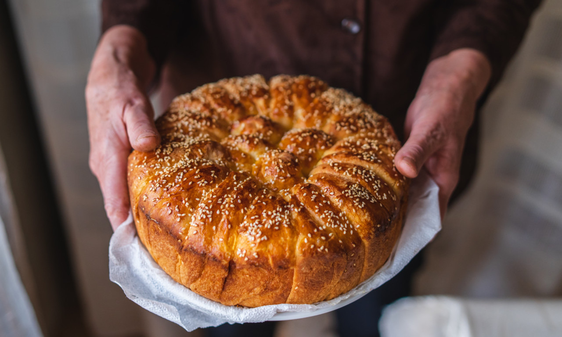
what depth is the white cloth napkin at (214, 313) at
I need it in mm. 507 millimeters
